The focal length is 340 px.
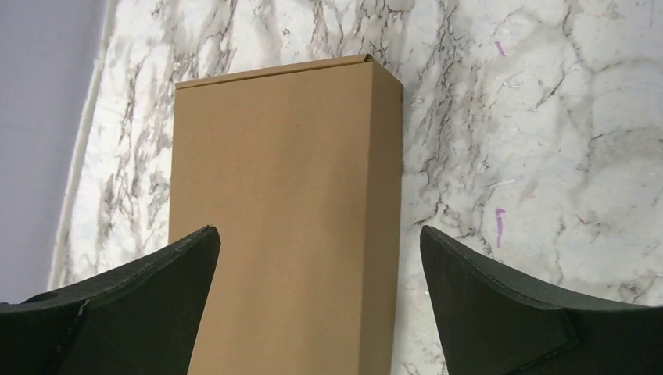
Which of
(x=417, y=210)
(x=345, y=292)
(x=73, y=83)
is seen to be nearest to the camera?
(x=345, y=292)

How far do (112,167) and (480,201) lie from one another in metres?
0.438

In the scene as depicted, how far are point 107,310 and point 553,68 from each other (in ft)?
0.862

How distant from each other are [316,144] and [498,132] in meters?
0.125

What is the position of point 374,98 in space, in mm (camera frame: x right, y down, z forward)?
(25, -59, 213)

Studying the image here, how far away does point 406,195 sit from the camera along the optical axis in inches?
10.25

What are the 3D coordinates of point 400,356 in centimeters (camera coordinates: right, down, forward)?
(5.1, 12.7, 26.0)

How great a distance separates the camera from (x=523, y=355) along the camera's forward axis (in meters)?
0.070

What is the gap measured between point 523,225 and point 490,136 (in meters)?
0.064

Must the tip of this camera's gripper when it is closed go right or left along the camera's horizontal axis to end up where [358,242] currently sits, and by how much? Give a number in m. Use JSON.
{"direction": "right", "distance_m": 0.022}

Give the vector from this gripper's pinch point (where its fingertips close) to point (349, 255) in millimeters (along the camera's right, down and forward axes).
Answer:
(16, 21, 63)

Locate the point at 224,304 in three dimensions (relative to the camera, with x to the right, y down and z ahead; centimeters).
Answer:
(-8.4, 8.6, 25.7)

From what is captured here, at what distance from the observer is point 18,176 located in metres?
0.446

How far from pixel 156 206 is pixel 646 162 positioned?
0.438 m

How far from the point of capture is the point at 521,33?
226 mm

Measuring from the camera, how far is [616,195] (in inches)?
7.95

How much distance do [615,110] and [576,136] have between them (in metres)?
0.024

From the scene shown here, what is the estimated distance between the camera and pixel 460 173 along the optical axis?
9.56 inches

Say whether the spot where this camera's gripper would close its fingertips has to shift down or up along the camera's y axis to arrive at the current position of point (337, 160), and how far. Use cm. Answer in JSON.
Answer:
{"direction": "up", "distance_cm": 3.9}

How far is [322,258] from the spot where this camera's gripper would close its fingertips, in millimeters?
75

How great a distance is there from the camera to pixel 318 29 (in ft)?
0.978

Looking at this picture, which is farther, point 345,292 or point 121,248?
point 121,248

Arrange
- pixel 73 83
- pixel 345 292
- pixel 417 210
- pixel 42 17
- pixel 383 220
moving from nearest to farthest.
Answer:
pixel 345 292 < pixel 383 220 < pixel 417 210 < pixel 42 17 < pixel 73 83

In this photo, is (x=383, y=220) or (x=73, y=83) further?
(x=73, y=83)

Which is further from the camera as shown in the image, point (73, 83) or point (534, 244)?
point (73, 83)

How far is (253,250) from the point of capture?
0.245m

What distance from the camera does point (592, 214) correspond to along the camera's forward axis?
0.207 metres
